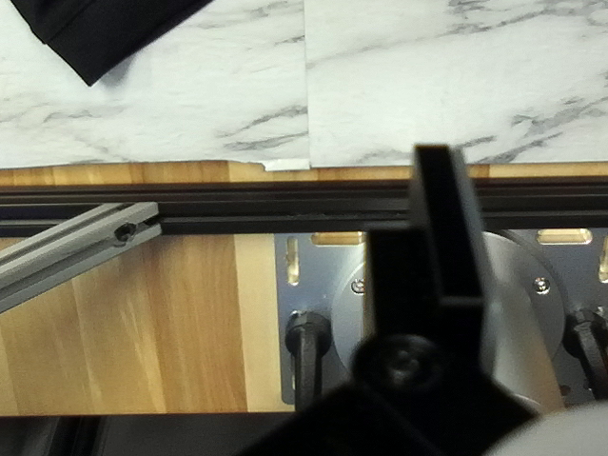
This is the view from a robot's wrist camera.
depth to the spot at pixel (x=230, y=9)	46.0 cm
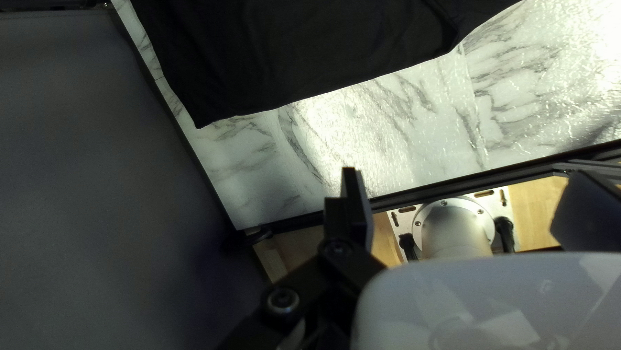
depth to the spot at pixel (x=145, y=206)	54.5 cm
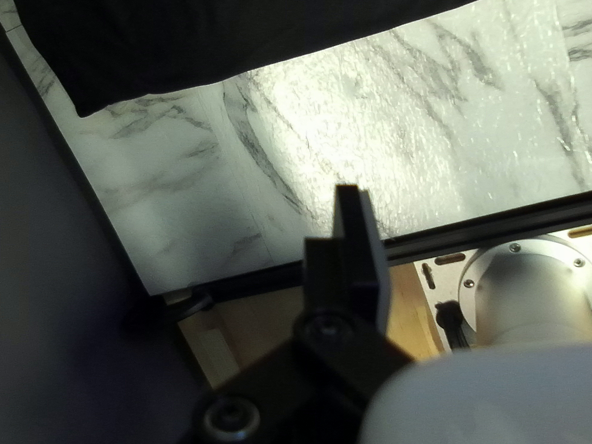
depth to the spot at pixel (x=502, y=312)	48.5 cm
